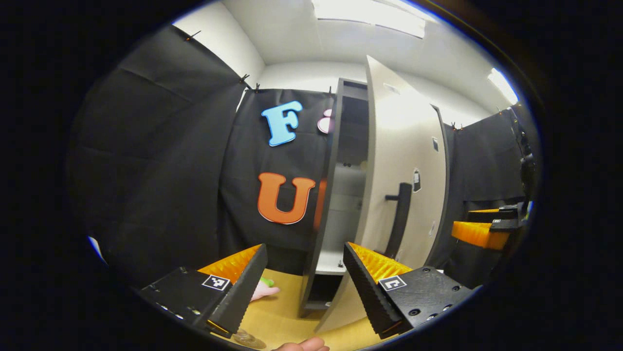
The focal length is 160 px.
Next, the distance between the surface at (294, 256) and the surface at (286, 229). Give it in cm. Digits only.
17.6
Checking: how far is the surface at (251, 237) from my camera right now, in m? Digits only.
0.737
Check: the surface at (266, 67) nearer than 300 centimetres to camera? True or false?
True
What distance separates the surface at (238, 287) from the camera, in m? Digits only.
0.065
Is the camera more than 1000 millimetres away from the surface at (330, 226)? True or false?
False
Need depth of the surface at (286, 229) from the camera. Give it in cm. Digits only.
73.0
